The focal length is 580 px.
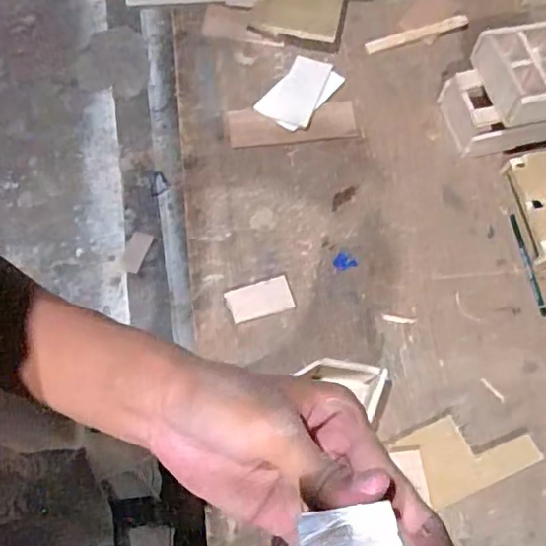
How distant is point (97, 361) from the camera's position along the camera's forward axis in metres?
0.300

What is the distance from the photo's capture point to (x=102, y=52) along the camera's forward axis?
1.803 m

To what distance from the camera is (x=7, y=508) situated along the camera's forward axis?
0.278 metres

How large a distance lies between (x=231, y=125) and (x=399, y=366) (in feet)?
1.302

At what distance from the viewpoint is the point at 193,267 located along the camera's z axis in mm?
727

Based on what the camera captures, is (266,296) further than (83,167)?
No

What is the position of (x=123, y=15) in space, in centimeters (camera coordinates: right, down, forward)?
(-45.5, -78.0, 178.9)

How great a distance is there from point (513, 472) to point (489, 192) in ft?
1.173

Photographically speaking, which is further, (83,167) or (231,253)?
(83,167)

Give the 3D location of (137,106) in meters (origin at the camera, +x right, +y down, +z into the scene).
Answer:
(-0.405, -0.493, 1.743)

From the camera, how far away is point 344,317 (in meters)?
0.700

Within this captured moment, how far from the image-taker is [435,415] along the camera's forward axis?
666mm

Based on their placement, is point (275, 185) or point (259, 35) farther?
point (259, 35)

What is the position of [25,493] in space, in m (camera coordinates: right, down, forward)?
(-0.131, 0.117, 0.298)

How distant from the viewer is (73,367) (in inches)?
12.09

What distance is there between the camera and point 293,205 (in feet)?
2.508

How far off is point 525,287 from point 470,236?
3.72 inches

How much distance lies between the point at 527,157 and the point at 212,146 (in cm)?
41.3

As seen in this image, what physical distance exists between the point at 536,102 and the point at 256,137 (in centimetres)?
35.2

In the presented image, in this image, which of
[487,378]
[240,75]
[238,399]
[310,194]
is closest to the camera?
[238,399]

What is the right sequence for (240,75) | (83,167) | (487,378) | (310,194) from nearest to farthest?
1. (487,378)
2. (310,194)
3. (240,75)
4. (83,167)

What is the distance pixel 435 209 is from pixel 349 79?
0.232 m

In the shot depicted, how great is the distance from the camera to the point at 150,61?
5.819 feet
